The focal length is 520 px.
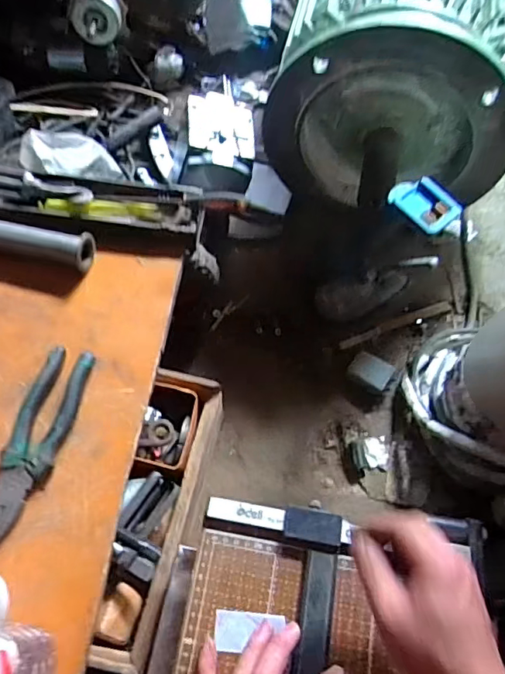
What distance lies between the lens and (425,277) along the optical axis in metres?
0.733

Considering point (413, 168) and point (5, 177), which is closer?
point (5, 177)

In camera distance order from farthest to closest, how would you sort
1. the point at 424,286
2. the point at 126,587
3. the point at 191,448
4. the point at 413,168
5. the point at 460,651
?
the point at 424,286
the point at 413,168
the point at 191,448
the point at 126,587
the point at 460,651

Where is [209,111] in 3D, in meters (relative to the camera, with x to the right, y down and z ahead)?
(-0.058, -0.304, 0.702)

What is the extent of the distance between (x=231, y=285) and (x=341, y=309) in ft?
0.542

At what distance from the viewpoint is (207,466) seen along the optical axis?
66.9 cm

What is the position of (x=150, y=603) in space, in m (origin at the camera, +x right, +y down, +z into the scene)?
(-0.101, 0.263, 0.516)

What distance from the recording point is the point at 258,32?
841 mm

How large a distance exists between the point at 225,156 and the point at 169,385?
320 mm

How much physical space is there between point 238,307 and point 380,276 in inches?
8.23

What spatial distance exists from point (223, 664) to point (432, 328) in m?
0.488

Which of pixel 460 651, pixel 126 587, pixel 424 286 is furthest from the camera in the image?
pixel 424 286

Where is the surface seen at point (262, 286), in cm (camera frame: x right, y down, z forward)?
(1.5, -7.4, 76.6)

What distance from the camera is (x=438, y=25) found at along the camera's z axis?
1.701ft

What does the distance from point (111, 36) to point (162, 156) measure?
0.620 feet

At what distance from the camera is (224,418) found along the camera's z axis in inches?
27.50

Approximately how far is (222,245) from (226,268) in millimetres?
35

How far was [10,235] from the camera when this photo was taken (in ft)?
1.800

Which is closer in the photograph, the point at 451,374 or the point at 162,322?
the point at 162,322

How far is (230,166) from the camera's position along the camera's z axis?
2.309 ft

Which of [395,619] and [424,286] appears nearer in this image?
[395,619]

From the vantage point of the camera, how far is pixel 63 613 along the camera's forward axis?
1.420 feet

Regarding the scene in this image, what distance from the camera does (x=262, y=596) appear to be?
17.76 inches
